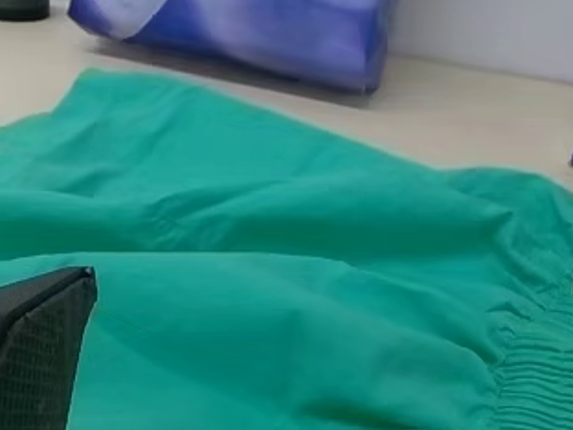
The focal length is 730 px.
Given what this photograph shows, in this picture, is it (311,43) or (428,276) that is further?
(311,43)

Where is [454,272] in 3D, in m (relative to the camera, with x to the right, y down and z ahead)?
(0.067, 0.023, 0.292)

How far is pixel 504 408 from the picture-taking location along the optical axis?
221 millimetres

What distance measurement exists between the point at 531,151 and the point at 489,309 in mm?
228

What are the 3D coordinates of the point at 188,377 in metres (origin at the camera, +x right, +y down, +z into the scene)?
(-0.030, 0.050, 0.220)

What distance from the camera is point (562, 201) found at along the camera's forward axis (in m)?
0.324

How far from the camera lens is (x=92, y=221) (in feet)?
0.891

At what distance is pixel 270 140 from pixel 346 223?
13.3 cm

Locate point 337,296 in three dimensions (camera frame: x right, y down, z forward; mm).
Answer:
(17, 28, 253)

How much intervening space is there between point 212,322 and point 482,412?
86 millimetres

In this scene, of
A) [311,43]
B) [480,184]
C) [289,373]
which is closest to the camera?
[289,373]

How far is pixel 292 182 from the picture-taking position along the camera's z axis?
0.291 metres

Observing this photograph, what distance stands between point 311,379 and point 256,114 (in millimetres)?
238

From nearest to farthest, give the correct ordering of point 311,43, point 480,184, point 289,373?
point 289,373, point 480,184, point 311,43

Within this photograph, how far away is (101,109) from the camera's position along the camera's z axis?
426 millimetres

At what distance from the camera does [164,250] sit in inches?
10.63

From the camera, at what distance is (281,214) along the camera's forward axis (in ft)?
0.911

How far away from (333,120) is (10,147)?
0.205 meters

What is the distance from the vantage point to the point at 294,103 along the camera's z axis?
0.496 m

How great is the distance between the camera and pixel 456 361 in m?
0.233

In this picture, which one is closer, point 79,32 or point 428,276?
point 428,276

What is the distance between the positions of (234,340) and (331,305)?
3.4cm
